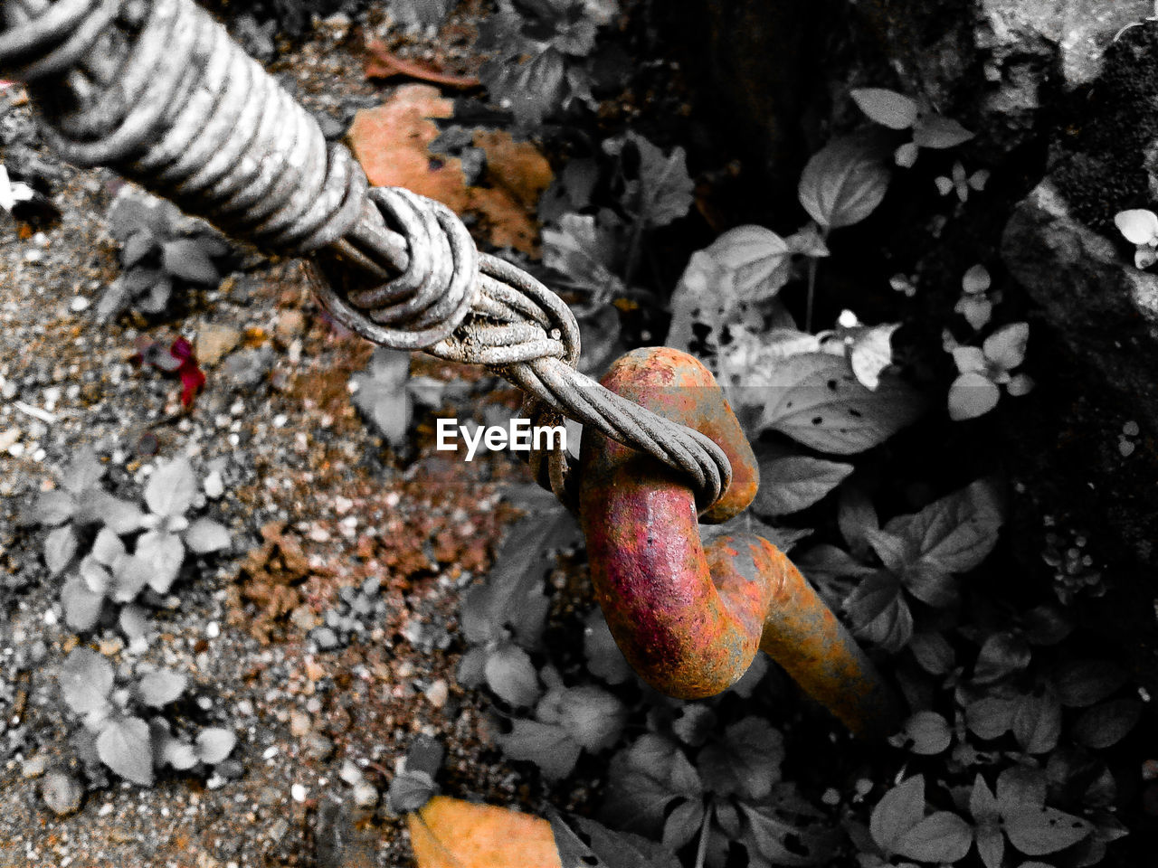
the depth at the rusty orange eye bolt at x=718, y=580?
16.5 in.
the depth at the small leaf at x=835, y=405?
21.7 in.
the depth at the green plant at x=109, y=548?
24.2 in.
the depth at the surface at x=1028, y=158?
20.1 in.
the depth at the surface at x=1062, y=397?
20.0 in.
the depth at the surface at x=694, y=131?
26.7 in.
